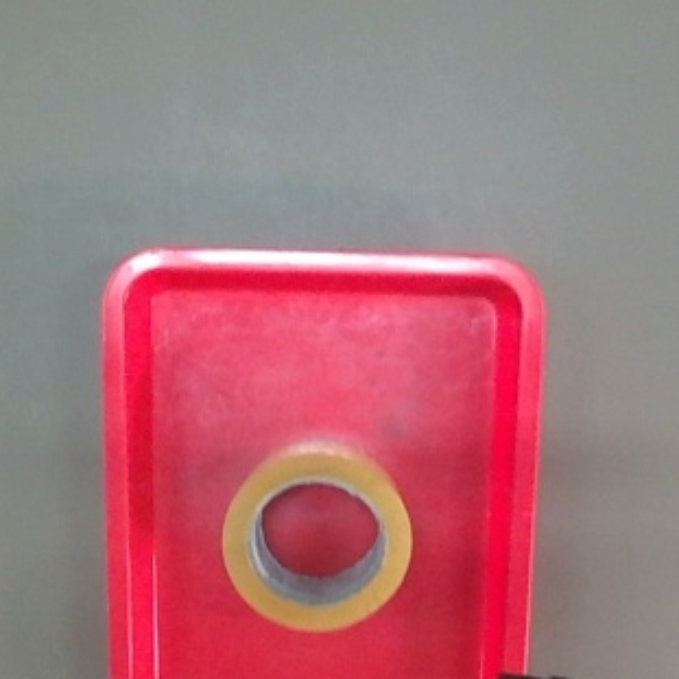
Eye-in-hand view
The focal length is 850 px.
### Is the arm more likely to bump nearby things while moving the red tray located at (324, 415) than while moving the tape?
yes

### If an opening were sized for the tape but the red tray located at (324, 415) needed to pass through, would it be too wide or too narrow?
too narrow

